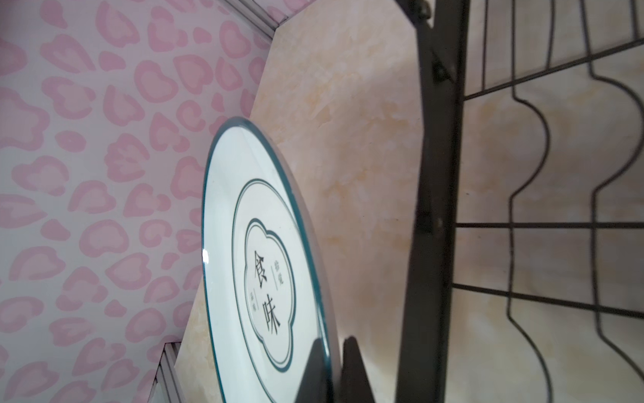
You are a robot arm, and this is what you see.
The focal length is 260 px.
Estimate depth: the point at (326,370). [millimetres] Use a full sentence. The camera sees the point at (326,370) at a depth of 73 mm.
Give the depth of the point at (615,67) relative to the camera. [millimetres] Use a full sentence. Along the camera's viewing axis, the point at (615,67) is 142 mm out.
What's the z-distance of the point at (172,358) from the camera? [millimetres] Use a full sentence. The depth of the point at (172,358) is 556 mm.
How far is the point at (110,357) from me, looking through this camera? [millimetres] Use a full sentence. In camera coordinates, the point at (110,357) has a depth of 535 mm.
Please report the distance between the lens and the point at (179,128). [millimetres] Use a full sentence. Relative to the camera, the point at (179,128) sits at a depth of 562 mm.
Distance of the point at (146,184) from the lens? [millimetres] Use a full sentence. Measured from the camera, the point at (146,184) is 541 mm away.
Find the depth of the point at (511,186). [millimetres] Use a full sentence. The point at (511,186) has a depth from the camera of 168 mm.
